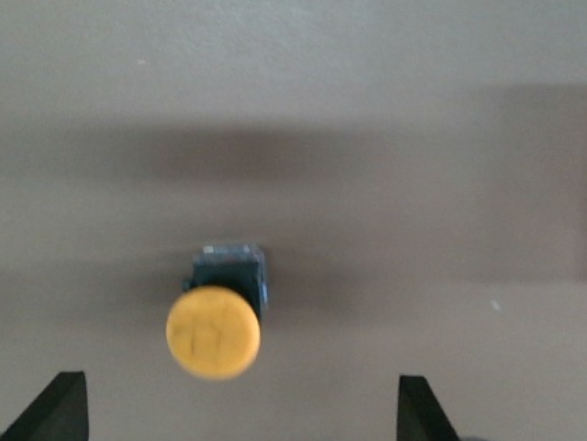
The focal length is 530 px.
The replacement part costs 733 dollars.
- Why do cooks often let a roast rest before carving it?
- Resting helps the meat hold on to its juices when it is cut.
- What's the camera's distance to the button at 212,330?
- 22 centimeters
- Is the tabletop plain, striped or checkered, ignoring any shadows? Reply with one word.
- Plain
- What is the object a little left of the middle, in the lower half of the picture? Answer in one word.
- Button
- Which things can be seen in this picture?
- A yellow-topped button with a dark base sits on a grey surface, with two dark gripper fingers at the bottom edge.
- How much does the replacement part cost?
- The replacement part costs 733 dollars.
